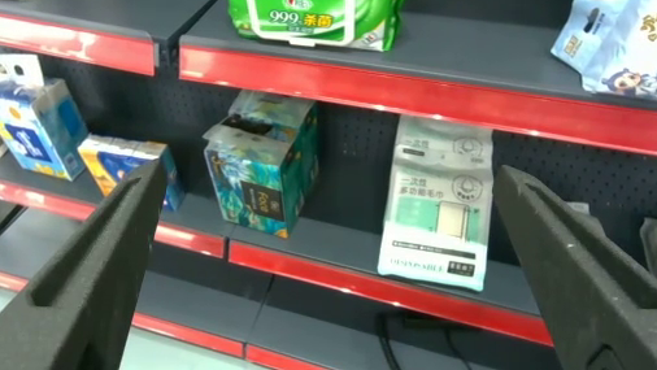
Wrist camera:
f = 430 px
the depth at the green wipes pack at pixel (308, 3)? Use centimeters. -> 43.4
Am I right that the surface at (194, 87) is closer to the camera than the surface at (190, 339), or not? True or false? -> true
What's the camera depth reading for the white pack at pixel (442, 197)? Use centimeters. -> 72.7
